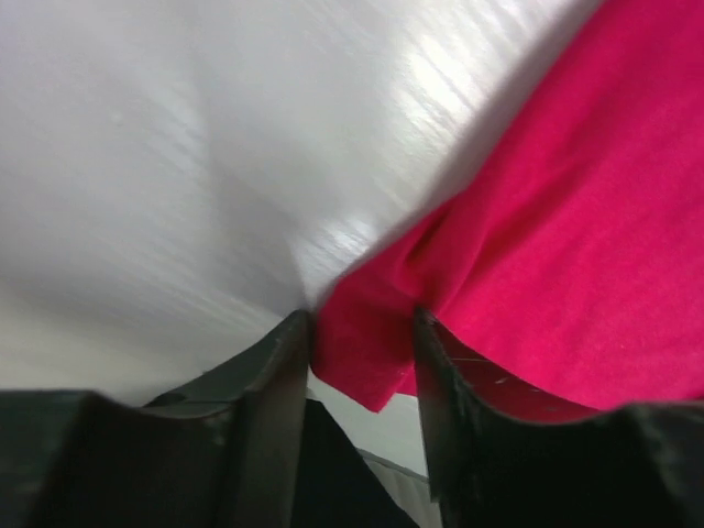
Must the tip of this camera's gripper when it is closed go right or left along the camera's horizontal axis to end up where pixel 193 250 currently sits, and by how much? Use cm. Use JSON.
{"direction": "left", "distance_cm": 4.9}

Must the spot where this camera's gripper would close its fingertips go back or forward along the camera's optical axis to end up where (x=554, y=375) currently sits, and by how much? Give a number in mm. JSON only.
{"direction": "forward", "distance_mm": 36}

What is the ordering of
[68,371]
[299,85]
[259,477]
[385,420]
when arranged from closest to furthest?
[259,477]
[299,85]
[68,371]
[385,420]

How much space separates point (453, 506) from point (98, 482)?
62mm

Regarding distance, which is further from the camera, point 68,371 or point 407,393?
point 407,393

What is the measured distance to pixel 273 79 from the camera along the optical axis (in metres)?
0.097

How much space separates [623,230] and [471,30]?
3.38 inches

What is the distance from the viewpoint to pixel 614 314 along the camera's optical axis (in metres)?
0.166

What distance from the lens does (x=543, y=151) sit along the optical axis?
11.5cm

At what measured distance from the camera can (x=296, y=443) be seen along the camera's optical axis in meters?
0.105

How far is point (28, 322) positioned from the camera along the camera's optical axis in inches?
5.22

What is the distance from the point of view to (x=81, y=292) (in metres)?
0.128

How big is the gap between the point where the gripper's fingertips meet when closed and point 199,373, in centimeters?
6.5

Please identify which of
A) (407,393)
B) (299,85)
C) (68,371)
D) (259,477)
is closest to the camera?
(259,477)

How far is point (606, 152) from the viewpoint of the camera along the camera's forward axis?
4.65 inches

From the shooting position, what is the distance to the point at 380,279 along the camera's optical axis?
0.447 feet

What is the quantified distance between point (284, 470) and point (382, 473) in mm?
151

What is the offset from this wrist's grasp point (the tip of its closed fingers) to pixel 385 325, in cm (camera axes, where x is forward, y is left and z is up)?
(-0.1, -0.9, -0.2)

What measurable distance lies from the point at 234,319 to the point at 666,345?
182 mm

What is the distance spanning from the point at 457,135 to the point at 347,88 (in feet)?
0.104

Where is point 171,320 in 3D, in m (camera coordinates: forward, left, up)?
(0.141, 0.061, -0.018)

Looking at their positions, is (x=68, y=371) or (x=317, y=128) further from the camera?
(x=68, y=371)

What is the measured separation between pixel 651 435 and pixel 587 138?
0.103 m

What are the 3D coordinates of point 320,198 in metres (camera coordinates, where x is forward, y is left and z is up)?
(0.119, 0.010, 0.018)

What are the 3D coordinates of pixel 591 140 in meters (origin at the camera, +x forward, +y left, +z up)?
(0.115, -0.063, 0.034)

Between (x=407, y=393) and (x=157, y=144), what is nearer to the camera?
(x=157, y=144)

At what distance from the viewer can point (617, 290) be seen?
0.518 ft
